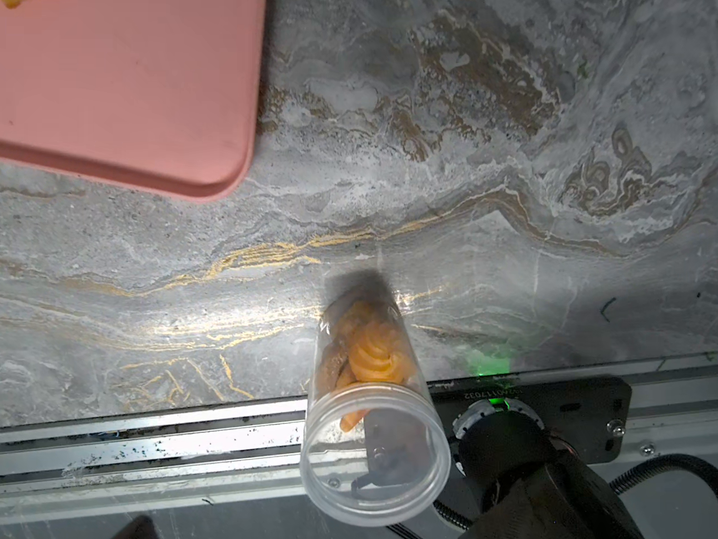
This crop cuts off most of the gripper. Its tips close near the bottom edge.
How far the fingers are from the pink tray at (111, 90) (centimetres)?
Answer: Around 24.5 cm, I'd say.
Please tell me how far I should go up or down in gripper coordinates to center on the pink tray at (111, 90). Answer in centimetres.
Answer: The gripper should go 10.5 cm up.
